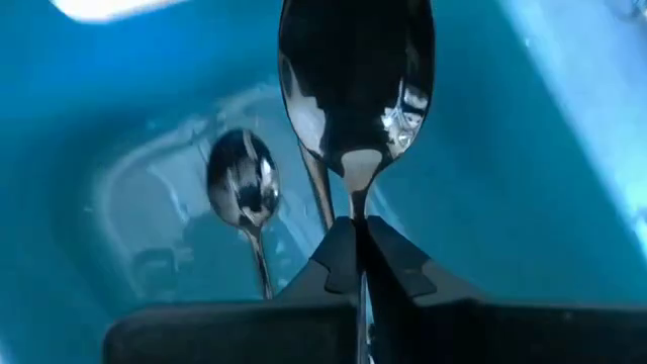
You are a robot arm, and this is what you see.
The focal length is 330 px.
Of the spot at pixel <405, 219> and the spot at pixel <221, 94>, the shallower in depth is the spot at pixel <221, 94>.
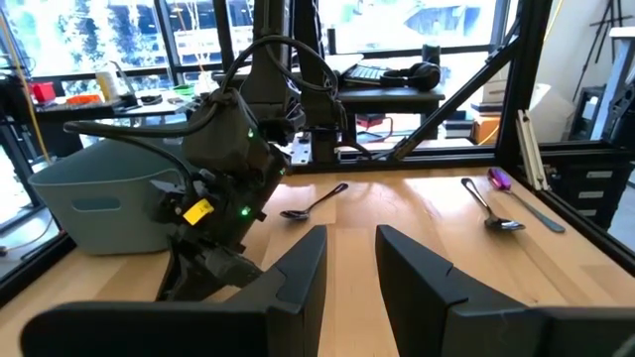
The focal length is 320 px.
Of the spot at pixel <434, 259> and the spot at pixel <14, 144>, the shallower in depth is the spot at pixel <434, 259>.
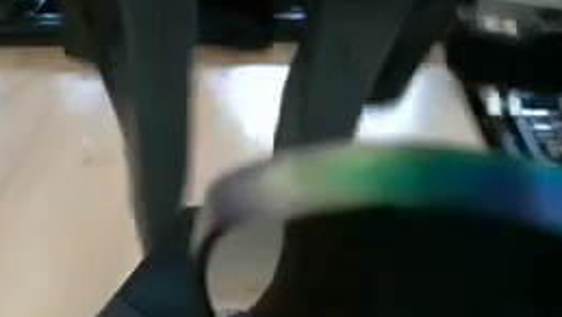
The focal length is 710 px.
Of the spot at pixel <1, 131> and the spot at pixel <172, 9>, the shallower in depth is the spot at pixel <172, 9>.
